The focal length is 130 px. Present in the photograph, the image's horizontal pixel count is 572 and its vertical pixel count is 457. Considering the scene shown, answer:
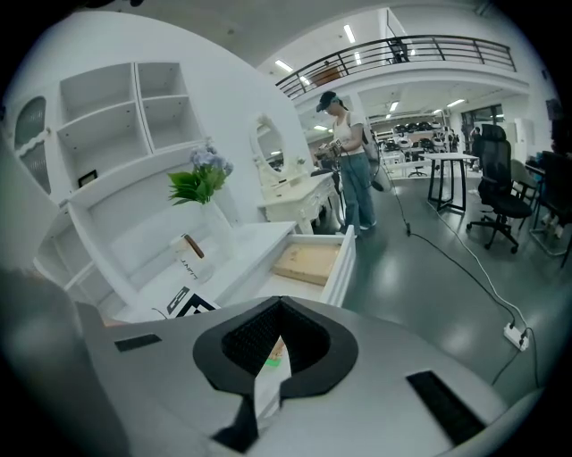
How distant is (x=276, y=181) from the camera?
132.6 cm

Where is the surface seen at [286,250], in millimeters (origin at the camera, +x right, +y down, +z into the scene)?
(8, 89, 554)

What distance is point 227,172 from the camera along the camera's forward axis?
16.16 inches

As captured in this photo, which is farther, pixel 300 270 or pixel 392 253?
pixel 392 253

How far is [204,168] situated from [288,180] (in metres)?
1.08

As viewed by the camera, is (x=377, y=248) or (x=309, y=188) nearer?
(x=309, y=188)

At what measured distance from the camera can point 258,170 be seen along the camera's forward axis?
46.82 inches

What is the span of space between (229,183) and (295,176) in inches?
31.89

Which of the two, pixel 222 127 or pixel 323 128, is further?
pixel 323 128

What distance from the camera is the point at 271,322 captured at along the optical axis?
0.282 feet

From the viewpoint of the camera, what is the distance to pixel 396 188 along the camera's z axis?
232.9 centimetres

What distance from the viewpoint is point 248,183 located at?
109.5 cm

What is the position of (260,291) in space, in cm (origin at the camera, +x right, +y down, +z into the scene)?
(-8.5, 22.2, 45.1)

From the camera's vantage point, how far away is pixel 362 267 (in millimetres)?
1163

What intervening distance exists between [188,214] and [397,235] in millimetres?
2020

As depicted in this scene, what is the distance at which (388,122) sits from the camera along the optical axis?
101.77 inches

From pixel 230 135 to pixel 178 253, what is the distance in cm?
103.2
